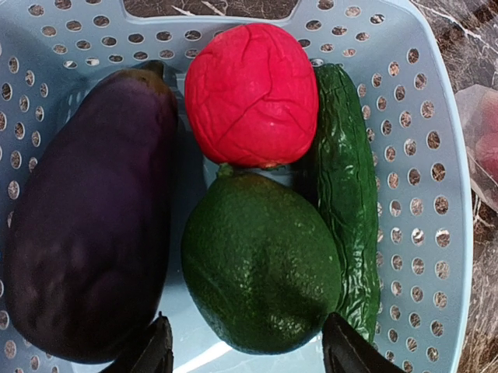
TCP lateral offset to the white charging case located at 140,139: not in this picture
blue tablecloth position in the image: blue tablecloth not visible
viewer distance to the basket located at 436,155: 9.9cm
green pepper pixel: 261,273
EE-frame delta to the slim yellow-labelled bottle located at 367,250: not in view
